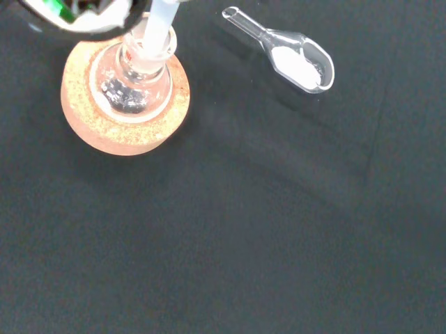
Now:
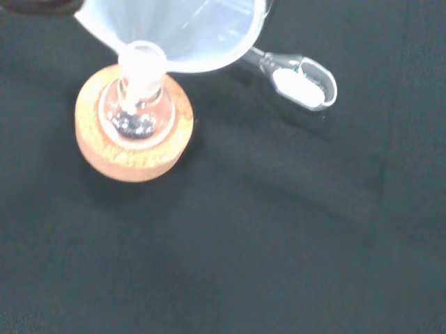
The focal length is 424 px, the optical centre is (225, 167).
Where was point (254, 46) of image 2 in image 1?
[256, 19]
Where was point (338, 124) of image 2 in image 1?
[332, 108]
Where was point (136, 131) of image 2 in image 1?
[131, 104]
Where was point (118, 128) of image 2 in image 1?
[110, 100]
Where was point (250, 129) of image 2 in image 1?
[244, 108]
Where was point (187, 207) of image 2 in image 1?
[176, 186]
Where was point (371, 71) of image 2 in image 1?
[369, 55]
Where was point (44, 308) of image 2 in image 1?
[23, 284]
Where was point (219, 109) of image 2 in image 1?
[214, 84]
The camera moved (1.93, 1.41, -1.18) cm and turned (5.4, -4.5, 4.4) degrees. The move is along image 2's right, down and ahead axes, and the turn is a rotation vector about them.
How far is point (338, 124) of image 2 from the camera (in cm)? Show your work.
Same point in image 1: (332, 108)
Lens distortion: small
With the camera's turn undone = (332, 108) rotated by (-5.4, 4.5, -4.4) degrees = (364, 138)
Parallax in x = 364 - 338 = 26 px
Pixels from centre = 364 - 225 = 139 px
Depth = (focal length * move right - pixels from centre * move ahead) / parallax = (424 * 1.93 - 139 * (-1.18)) / 26 = (818.32 - (-164.02)) / 26 = 982.34 / 26 = 37.8 cm
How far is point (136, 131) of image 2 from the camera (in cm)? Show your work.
Same point in image 1: (131, 104)
Lens distortion: small
With the camera's turn undone = (131, 104) rotated by (-5.4, 4.5, -4.4) degrees = (163, 151)
Parallax in x = 163 - 136 = 27 px
Pixels from centre = 163 - 225 = -62 px
Depth = (focal length * move right - pixels from centre * move ahead) / parallax = (424 * 1.93 - (-62) * (-1.18)) / 27 = (818.32 - 73.16) / 27 = 745.16 / 27 = 27.6 cm
